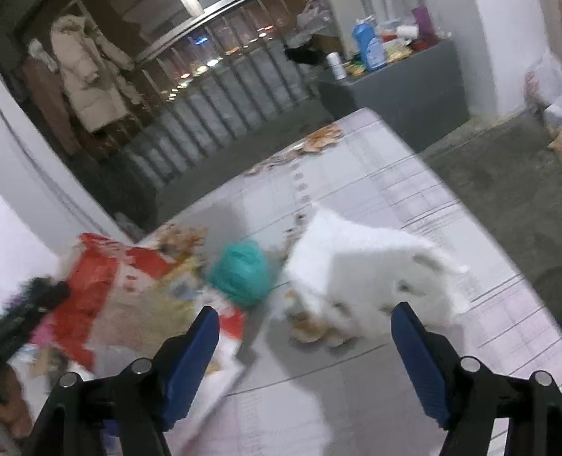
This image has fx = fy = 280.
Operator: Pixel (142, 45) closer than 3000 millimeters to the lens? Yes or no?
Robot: yes
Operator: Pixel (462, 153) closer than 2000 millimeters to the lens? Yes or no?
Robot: yes
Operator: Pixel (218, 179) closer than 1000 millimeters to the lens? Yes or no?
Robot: no
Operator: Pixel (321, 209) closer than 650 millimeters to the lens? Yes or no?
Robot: yes
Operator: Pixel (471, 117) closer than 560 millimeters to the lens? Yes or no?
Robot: no
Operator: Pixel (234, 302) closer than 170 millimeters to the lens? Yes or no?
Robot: no
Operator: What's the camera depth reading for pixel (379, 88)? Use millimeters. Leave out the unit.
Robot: 844
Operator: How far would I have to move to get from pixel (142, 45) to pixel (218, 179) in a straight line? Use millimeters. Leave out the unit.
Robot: 1453
